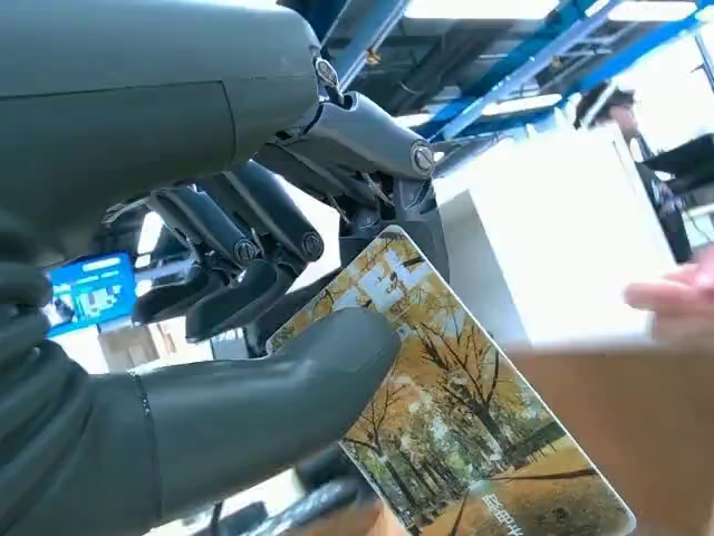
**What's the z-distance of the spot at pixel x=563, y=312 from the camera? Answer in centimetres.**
The spot at pixel x=563, y=312 sits about 37.5 cm away.

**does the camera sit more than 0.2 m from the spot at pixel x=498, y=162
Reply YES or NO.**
YES.

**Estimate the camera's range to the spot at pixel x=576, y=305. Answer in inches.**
Looks like 15.0 in.

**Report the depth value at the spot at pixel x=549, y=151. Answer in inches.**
It's roughly 16.2 in from the lens.

